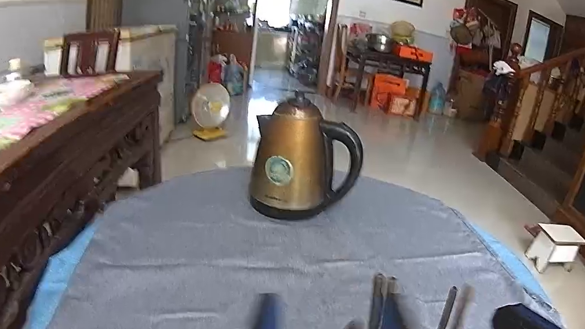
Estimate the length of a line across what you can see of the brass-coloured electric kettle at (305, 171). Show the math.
True size ≈ 21.5 cm
Opposite edges: (300, 219), (314, 105)
Size in the image = √((314 − 300)² + (219 − 105)²) = 115 px
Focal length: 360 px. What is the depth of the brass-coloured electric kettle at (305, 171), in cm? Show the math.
Depth = focal length × true size / size in the image = 360 × 21.5 / 115 = 67.3 cm
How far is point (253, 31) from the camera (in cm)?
416.3
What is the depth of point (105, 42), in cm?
111.6
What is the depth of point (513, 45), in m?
2.80
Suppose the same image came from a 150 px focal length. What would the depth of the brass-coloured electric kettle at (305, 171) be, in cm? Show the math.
Depth = focal length × true size / size in the image = 150 × 21.5 / 115 = 28.0 cm
